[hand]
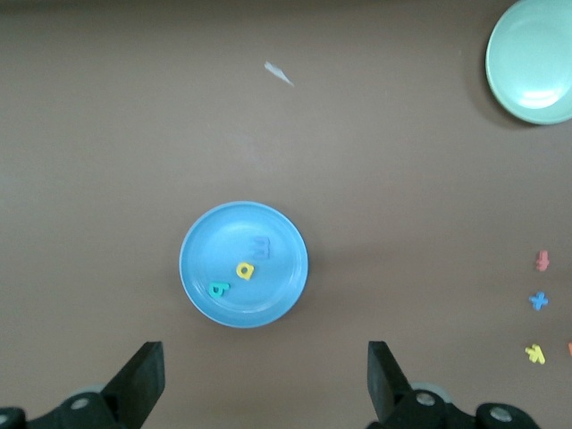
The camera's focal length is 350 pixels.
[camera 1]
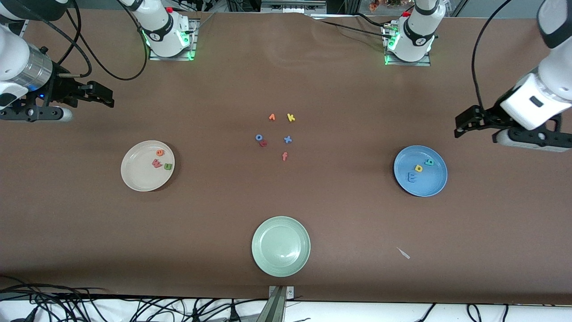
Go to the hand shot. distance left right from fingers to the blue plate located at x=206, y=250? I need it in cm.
left 12.0
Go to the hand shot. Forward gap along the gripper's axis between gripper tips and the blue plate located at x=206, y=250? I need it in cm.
38.2
